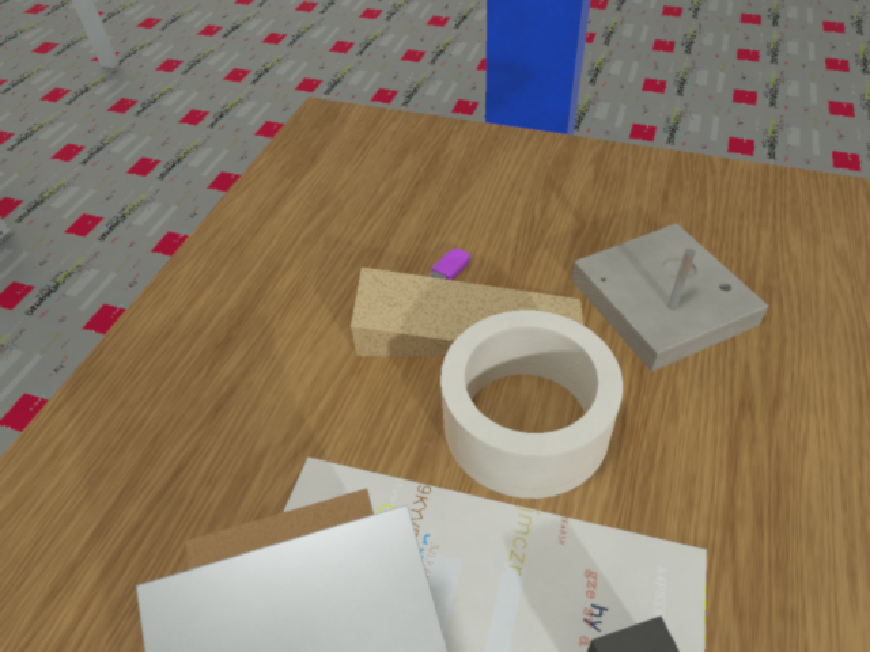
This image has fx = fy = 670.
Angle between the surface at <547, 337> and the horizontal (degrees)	90 degrees
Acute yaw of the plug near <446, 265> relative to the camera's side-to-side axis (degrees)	54 degrees
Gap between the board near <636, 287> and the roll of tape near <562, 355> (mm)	42 mm
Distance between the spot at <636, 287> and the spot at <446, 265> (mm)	138 mm
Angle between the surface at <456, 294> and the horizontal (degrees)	11 degrees
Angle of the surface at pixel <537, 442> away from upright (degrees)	90 degrees
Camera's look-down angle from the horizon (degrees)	49 degrees
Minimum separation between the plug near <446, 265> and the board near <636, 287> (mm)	78 mm
